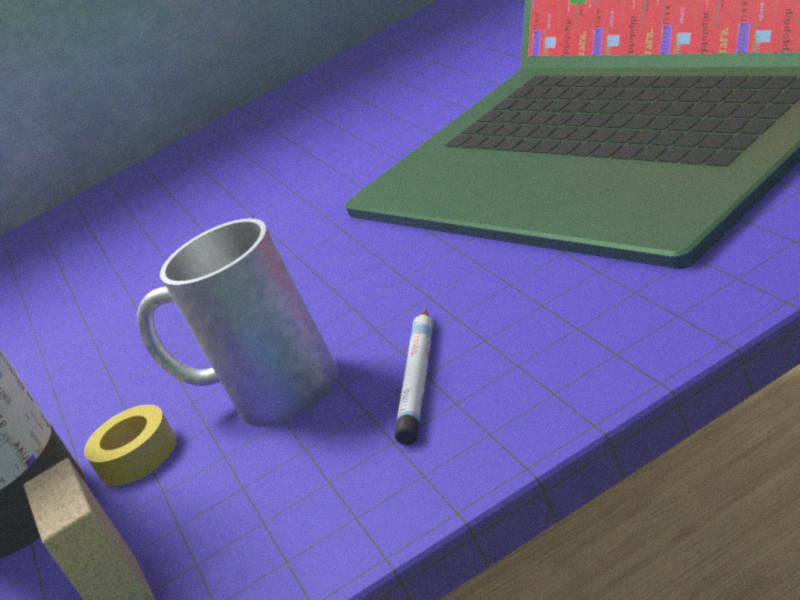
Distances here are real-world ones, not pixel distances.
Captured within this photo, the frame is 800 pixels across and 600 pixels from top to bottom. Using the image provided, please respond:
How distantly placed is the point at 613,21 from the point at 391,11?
0.43 metres

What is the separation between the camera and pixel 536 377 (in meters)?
0.63

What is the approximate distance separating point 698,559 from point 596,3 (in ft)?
2.53

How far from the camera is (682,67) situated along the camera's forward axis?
871 mm

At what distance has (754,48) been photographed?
0.82 metres

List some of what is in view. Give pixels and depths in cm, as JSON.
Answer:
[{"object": "marker", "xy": [414, 380], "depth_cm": 65.6}, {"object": "box", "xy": [84, 537], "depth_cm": 55.2}]

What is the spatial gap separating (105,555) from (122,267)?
48.3 centimetres

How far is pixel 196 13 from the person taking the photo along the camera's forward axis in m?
1.22

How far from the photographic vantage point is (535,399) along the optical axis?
61.7cm

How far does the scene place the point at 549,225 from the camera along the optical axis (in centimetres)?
74.5

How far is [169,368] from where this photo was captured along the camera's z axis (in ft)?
2.36

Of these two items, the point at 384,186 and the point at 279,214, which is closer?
the point at 384,186

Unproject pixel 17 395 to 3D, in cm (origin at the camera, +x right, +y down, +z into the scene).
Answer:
(-22.2, 5.5, 68.6)

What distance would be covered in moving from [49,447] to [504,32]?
0.64 metres

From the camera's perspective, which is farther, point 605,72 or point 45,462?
point 605,72

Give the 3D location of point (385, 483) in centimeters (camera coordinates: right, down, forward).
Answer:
(-0.7, 9.4, 60.6)

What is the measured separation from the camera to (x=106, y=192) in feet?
3.94

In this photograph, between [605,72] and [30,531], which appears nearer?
[30,531]
